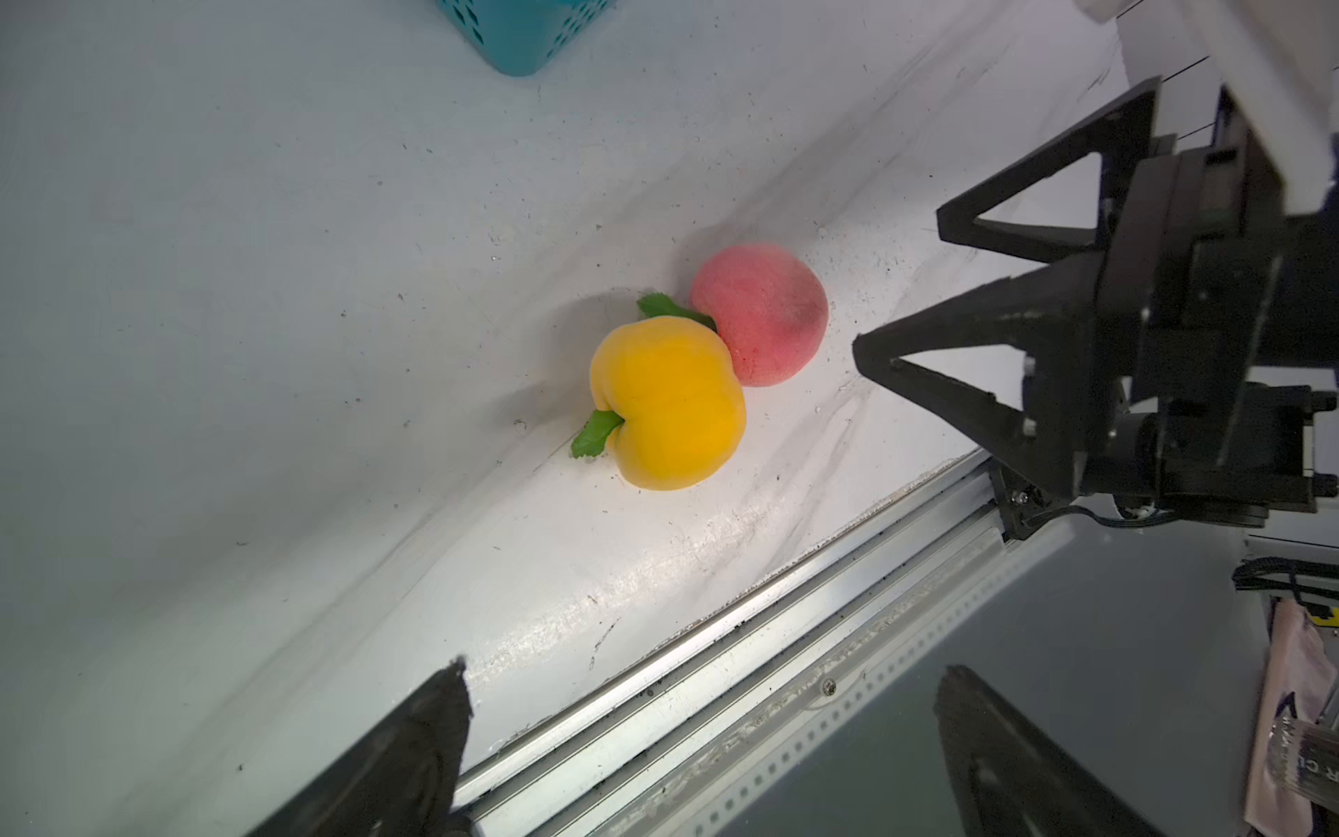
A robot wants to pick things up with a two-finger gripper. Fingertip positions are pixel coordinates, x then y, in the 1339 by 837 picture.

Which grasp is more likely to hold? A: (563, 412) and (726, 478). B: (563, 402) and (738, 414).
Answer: A

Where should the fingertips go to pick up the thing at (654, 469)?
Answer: [[648, 309], [672, 506]]

